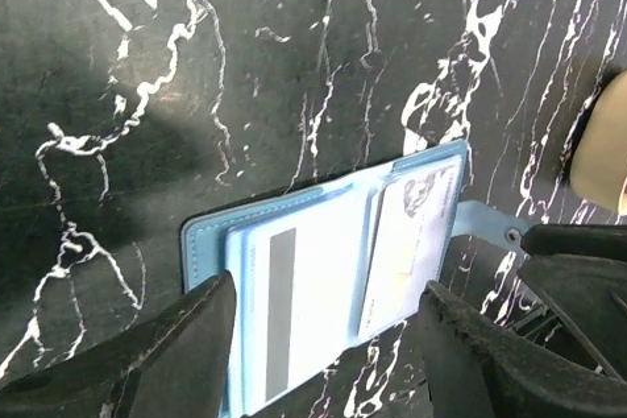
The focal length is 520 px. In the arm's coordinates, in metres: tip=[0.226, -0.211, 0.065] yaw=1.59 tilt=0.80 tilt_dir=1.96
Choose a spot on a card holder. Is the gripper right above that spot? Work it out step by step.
Card holder: at (300, 253)
Where the gripper would land: (231, 216)
Gap right in the picture ≈ 0.025 m
Gap up in the picture ≈ -0.027 m
Picture right, in the arm's axes = (cos(yaw), sin(yaw)) = (cos(1.59), sin(1.59)) = (-0.019, 1.000)
Picture up, in the arm's axes = (-sin(yaw), cos(yaw)) = (-1.000, -0.019)
Move = gap right · picture right + gap up · picture up = 0.025 · (-0.019, 1.000) + (-0.027) · (-1.000, -0.019) = (0.027, 0.026) m
New position = tip + move = (0.226, -0.211) + (0.027, 0.026) = (0.253, -0.185) m
Length of the move = √(0.027² + 0.026²) = 0.037 m
Lined up (within 0.02 m)? 0.037 ≥ 0.02, so no
